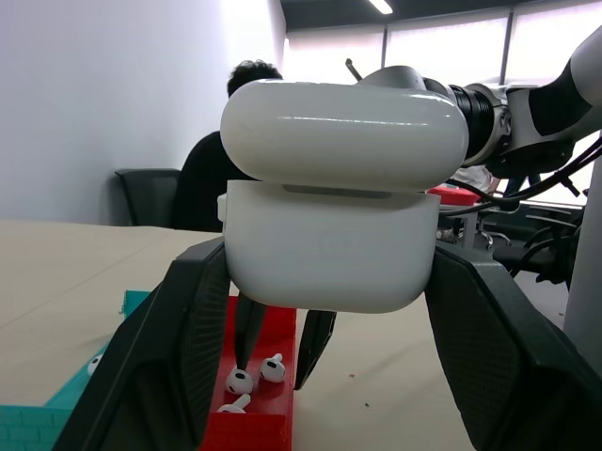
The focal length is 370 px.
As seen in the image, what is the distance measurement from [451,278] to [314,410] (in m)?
0.197

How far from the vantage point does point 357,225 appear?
84 millimetres

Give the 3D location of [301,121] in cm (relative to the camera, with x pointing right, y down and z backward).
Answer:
(0.0, -2.1, -7.3)

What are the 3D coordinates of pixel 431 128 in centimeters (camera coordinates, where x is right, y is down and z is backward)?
(2.6, -2.0, -7.3)

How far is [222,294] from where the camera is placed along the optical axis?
8.7cm

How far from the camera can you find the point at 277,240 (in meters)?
0.085

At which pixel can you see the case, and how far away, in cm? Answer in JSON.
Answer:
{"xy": [331, 196], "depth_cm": 8.4}

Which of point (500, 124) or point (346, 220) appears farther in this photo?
point (500, 124)

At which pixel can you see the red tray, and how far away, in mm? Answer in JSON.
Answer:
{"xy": [268, 399], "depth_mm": 240}

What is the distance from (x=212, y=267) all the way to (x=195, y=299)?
13mm

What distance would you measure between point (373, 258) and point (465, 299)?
2.1 cm

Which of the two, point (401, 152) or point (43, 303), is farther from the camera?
point (43, 303)

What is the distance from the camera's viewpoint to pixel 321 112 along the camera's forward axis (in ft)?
0.241

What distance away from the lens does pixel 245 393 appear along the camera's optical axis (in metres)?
0.238

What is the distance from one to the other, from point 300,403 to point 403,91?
230 millimetres

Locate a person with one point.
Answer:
(217, 169)

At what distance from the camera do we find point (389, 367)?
0.299 m

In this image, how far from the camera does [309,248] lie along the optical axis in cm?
8.5

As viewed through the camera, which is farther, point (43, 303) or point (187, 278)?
point (43, 303)

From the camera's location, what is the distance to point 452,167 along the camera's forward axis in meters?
0.076
